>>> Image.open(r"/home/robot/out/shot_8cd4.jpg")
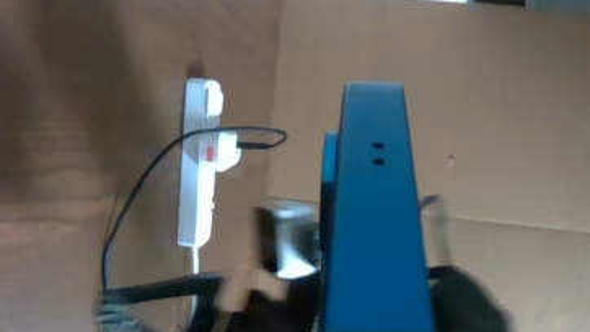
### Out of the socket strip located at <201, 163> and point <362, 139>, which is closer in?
Point <362, 139>

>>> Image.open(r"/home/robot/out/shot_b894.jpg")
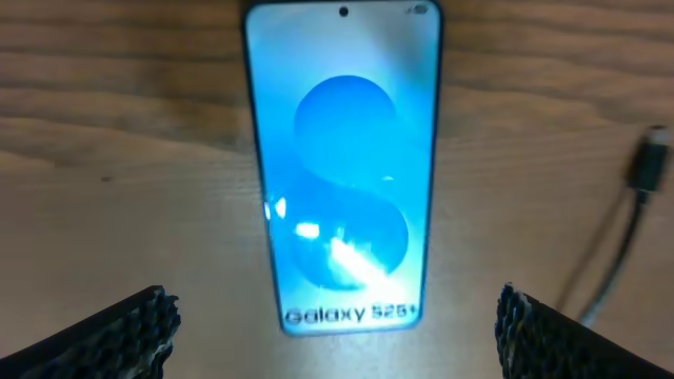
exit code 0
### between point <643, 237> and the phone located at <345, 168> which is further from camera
Point <643, 237>

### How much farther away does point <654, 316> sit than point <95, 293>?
40 mm

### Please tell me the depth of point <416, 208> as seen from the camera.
157 mm

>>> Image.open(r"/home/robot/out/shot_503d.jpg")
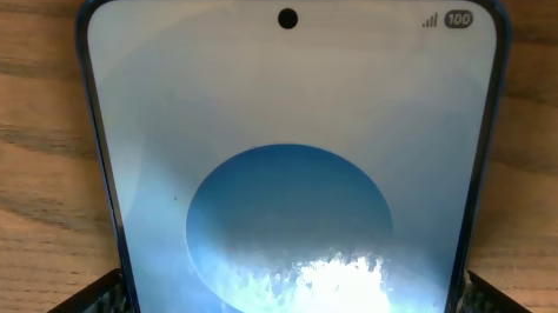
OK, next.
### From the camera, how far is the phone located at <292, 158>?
73 mm

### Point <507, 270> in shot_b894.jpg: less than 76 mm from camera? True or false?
False

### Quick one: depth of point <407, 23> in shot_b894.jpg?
127 mm

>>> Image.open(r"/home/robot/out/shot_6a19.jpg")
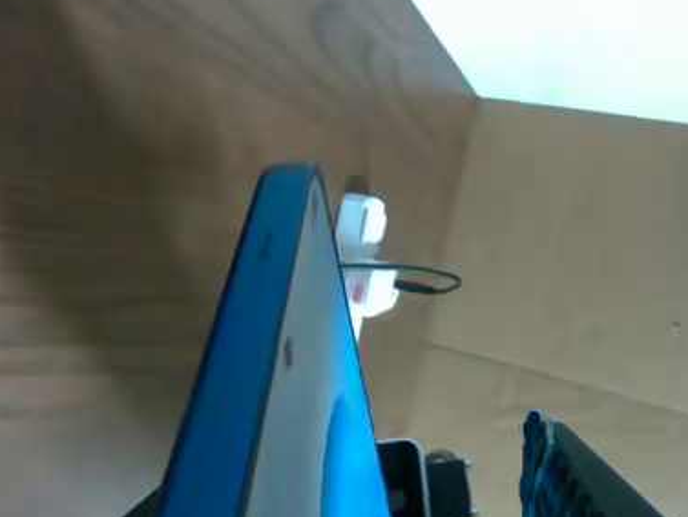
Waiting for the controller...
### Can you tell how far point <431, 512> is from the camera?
222 mm

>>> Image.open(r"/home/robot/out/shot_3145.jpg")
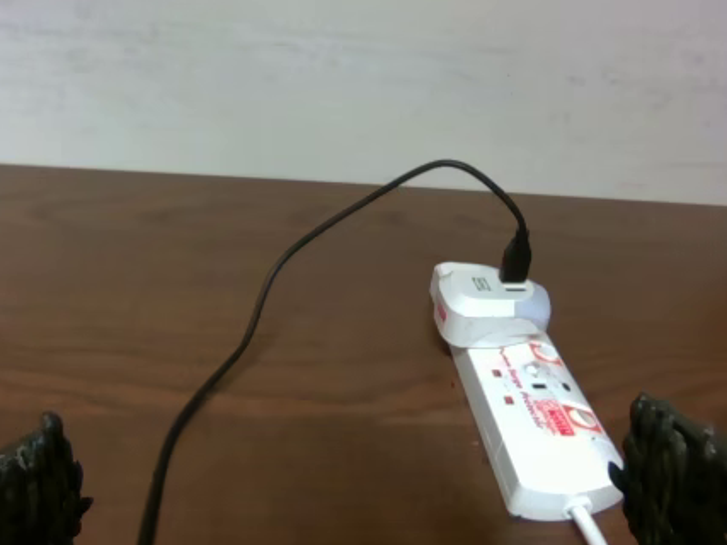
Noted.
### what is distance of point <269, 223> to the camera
521 mm

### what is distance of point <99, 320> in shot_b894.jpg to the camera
73 mm

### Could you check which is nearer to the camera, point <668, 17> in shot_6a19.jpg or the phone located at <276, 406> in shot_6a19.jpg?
The phone located at <276, 406> in shot_6a19.jpg

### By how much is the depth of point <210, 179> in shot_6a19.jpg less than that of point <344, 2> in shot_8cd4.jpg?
638 mm

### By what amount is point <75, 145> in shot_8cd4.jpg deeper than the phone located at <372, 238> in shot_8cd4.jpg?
368 mm

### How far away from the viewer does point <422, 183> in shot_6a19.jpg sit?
768 mm

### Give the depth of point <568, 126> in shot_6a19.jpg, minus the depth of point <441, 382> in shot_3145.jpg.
502 mm

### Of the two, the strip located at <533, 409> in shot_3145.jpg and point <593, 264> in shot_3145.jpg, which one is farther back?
Point <593, 264> in shot_3145.jpg

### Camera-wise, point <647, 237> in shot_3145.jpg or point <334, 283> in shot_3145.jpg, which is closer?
Point <334, 283> in shot_3145.jpg

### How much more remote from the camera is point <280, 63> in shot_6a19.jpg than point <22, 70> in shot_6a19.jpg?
163 mm

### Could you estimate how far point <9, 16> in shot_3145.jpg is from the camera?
502 mm

